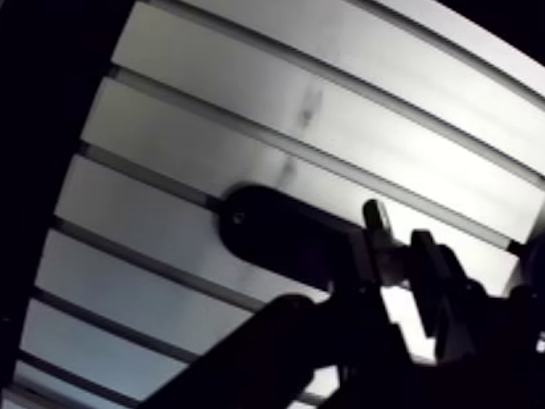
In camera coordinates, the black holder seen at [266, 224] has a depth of 0.29 meters.
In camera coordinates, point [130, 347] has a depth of 0.31 meters.
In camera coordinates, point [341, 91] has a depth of 0.30 meters.
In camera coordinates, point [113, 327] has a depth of 0.32 meters.
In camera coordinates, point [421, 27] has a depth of 0.30 meters.
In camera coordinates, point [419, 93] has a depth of 0.30 meters.
